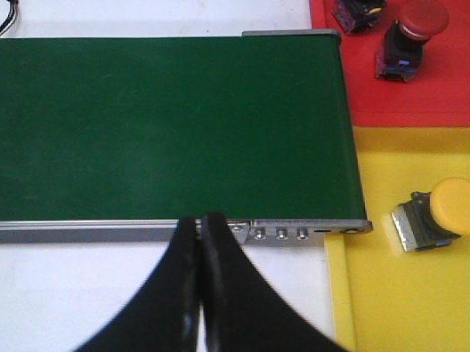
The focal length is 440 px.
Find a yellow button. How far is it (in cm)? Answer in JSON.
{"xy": [457, 198], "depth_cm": 28.6}
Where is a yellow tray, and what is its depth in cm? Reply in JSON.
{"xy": [401, 302], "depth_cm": 33.0}
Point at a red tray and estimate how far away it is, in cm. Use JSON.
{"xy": [445, 96], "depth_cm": 40.1}
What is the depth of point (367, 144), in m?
0.374
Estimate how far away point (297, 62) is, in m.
0.343
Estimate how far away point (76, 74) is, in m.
0.342
